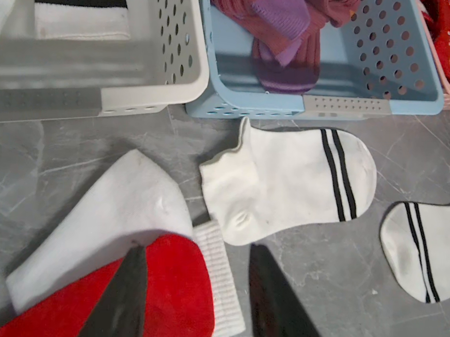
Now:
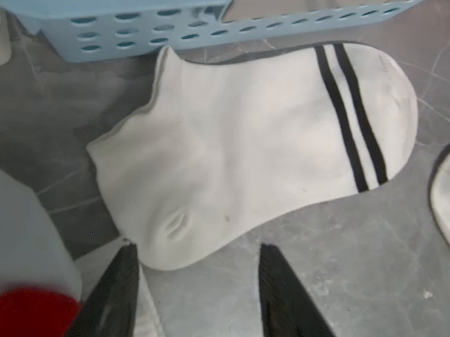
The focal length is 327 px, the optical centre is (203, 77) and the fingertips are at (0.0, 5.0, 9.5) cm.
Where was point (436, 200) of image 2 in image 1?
[383, 235]
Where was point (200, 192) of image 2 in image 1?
[254, 203]
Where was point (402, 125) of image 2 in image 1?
[367, 185]
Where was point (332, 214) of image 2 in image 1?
[323, 231]
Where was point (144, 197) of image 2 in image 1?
[225, 200]
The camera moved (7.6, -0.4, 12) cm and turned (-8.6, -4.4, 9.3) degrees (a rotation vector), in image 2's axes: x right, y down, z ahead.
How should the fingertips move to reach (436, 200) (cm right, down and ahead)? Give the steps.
Match in image 1: (383, 235)
Lens distortion: small, but non-square pixels can throw off triangulation
Depth ~ 18.7 cm
Right of the camera ~ 13.4 cm
Down from the camera ~ 6.6 cm
From the fingertips = (right, down, depth) - fingertips = (13.4, 6.6, 18.7) - (0.0, 5.0, 9.5) = (13.4, 1.6, 9.2) cm
Between the fingers? no
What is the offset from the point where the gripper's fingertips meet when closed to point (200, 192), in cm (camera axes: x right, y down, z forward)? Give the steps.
Match in image 1: (254, 203)
Lens distortion: small
With the camera's turn undone = (254, 203) rotated by (8.6, 4.4, -9.3) degrees = (293, 140)
Disparity in x = 293 - 200 = 93 px
Pixels from centre = 293 - 203 = 90 px
Depth = (focal length * move right - pixels from centre * move ahead) / disparity = (327 * 7.6 - 90 * 12) / 93 = (2485.2 - 1080) / 93 = 1405.2 / 93 = 15.1 cm
Right of the camera ~ -0.2 cm
Down from the camera ~ 5.0 cm
From the fingertips = (right, down, depth) - fingertips = (-0.2, 5.0, 15.1) - (0.0, 5.0, 9.5) = (-0.2, 0.0, 5.6) cm
Between the fingers? no
